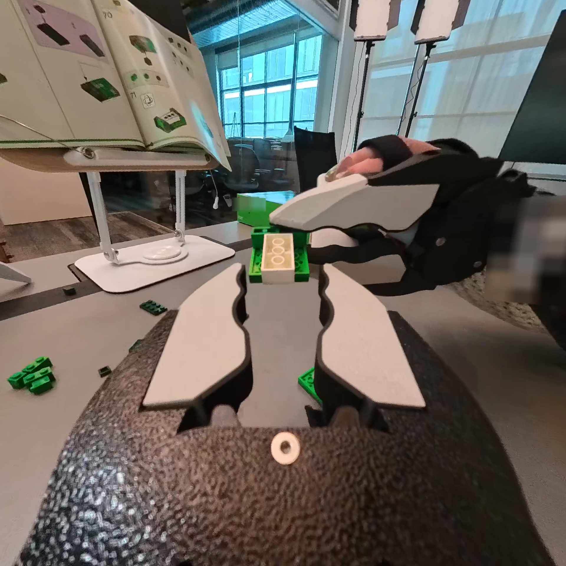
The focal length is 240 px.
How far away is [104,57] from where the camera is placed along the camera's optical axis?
0.28 meters

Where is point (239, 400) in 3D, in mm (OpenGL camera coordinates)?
(-14, -37, -74)

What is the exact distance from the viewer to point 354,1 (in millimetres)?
1538

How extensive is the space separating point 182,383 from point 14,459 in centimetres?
18.2

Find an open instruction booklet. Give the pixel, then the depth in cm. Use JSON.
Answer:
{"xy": [101, 70], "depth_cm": 27.0}

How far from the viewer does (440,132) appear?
3409 millimetres

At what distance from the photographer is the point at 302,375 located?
21.0 cm

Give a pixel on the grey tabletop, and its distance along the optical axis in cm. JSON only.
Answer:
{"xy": [76, 330], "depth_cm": 25.2}

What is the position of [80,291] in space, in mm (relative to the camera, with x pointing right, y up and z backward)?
(-273, -11, -320)

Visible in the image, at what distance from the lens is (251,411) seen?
0.19 meters

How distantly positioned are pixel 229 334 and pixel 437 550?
6.6 cm

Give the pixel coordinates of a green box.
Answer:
(260, 203)

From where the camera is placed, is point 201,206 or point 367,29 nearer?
point 367,29

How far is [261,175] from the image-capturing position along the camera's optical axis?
366.0 cm

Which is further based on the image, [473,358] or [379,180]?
[473,358]

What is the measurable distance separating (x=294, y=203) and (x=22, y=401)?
25.0cm

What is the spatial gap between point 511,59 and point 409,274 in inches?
177.35

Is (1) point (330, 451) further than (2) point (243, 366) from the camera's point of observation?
No

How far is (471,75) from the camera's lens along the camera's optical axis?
3.02m

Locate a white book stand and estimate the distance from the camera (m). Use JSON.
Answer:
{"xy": [153, 260], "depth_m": 0.400}

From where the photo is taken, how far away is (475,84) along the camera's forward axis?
302.7cm
